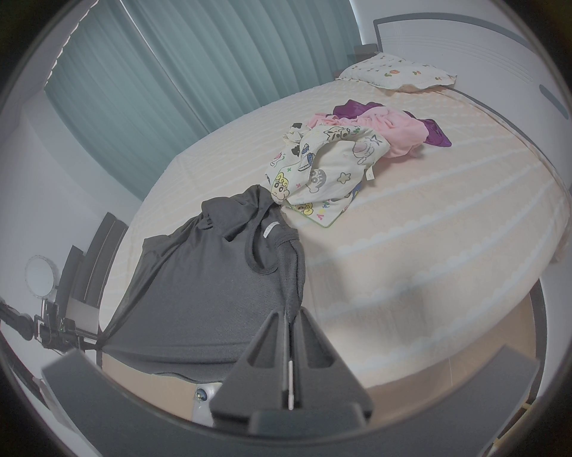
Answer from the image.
<question>In terms of distance from the camera, does the spot at pixel (320, 154) exceed the spot at pixel (268, 195)? True or false?</question>
<answer>False</answer>
<question>Estimate depth: the spot at pixel (165, 242).</question>
<answer>Maybe 35.0 centimetres.</answer>
<question>Depth reading at the spot at pixel (302, 103)?</question>
<answer>The depth is 67.1 centimetres.</answer>
<question>Of the spot at pixel (147, 184) and the spot at pixel (315, 198), which has the smaller depth?</question>
<answer>The nearer one is the spot at pixel (315, 198).</answer>
<question>What is the depth value of the spot at pixel (228, 206)?</question>
<answer>Estimated at 30.1 centimetres.</answer>
